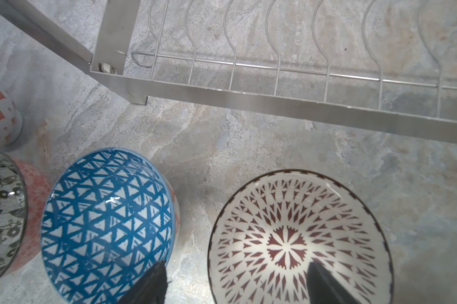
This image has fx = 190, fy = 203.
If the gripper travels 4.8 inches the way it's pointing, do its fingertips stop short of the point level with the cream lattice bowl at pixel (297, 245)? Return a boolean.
False

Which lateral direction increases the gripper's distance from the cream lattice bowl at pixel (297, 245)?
Left.

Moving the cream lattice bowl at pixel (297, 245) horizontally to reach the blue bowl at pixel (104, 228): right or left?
Left.

